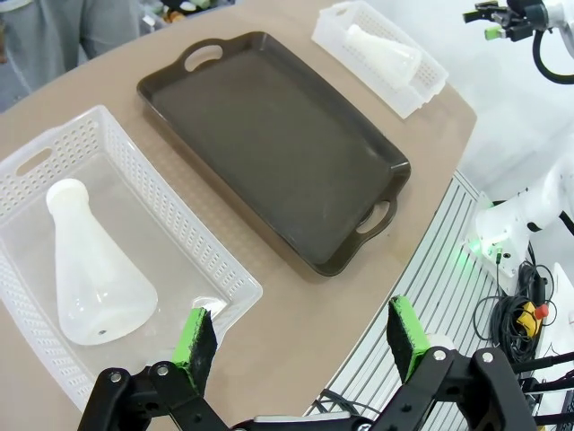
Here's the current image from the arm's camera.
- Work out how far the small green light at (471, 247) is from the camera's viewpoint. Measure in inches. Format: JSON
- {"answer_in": 30.3}
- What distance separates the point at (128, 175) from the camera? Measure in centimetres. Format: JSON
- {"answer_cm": 36.6}
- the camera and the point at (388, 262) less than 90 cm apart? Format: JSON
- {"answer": true}
